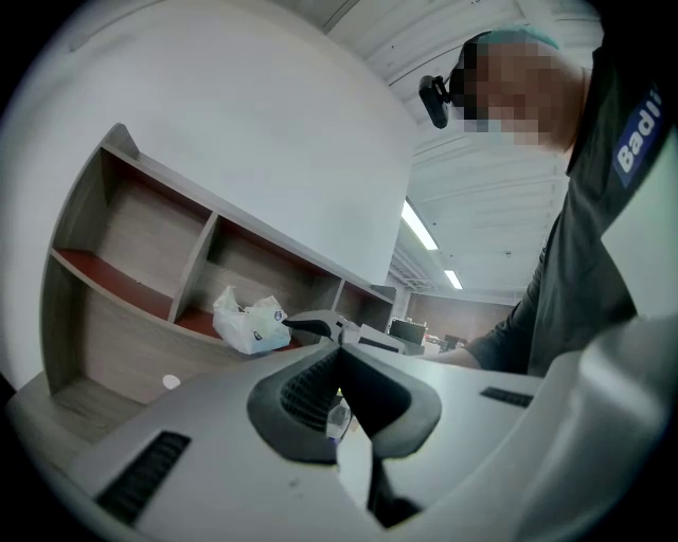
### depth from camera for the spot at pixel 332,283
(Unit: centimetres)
approximately 41.7 cm

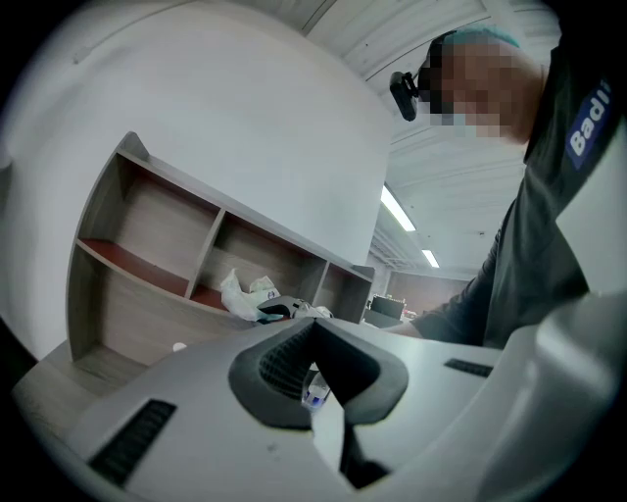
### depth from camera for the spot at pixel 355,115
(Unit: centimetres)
approximately 71.2 cm

